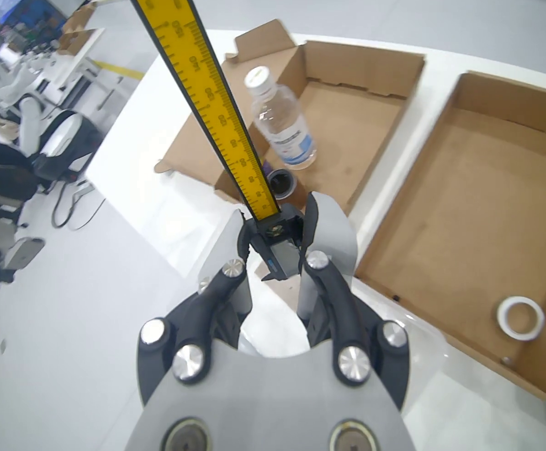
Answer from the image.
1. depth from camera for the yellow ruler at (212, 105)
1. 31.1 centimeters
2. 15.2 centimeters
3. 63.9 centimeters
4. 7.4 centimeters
4
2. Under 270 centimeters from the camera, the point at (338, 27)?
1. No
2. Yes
2
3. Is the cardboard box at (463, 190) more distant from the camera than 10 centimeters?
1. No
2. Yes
2
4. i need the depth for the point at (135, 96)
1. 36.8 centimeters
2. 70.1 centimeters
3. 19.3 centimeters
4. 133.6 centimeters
2
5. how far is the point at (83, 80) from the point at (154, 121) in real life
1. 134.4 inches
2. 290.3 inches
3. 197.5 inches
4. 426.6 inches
1
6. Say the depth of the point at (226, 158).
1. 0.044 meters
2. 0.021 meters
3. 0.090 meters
3
